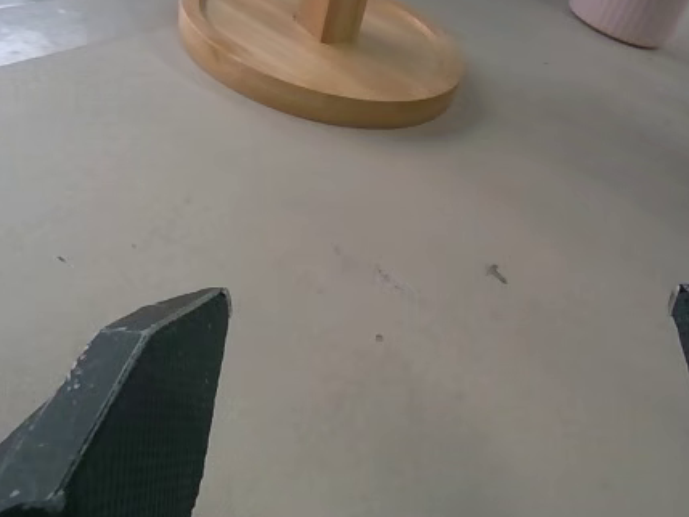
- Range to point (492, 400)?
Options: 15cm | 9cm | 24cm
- 15cm
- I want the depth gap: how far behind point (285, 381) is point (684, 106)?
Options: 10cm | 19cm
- 19cm
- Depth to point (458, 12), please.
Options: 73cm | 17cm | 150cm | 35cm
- 35cm
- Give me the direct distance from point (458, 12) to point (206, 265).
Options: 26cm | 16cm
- 26cm
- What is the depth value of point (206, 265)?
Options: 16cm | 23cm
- 16cm
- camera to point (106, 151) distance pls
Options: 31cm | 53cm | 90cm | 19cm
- 19cm
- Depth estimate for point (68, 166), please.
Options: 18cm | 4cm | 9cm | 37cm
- 18cm
